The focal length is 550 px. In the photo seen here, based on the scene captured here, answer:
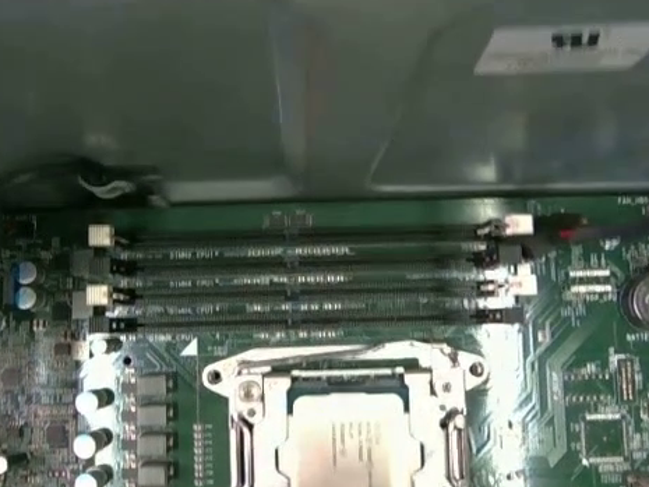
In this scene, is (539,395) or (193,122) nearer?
(193,122)

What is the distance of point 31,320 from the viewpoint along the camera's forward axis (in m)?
0.196

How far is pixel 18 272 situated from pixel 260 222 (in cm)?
8.9

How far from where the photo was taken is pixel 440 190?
0.667ft

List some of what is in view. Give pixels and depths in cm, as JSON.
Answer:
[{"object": "cpu cover", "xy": [337, 364], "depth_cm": 19.5}]

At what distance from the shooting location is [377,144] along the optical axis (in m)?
0.155

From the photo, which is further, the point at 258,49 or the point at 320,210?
the point at 320,210

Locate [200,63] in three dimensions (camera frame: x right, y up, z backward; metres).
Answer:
(-0.024, 0.035, -0.107)

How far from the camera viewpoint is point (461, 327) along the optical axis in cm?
20.1

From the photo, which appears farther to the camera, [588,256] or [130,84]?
[588,256]

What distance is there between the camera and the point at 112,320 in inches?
7.33

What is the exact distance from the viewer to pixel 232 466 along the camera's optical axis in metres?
0.186

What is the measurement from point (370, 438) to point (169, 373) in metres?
0.075

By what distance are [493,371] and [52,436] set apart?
6.34 inches

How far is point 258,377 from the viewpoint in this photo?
0.191m

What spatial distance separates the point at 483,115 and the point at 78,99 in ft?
0.306

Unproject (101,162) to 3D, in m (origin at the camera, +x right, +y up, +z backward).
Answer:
(-0.068, 0.025, -0.167)

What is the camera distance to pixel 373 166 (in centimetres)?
17.6
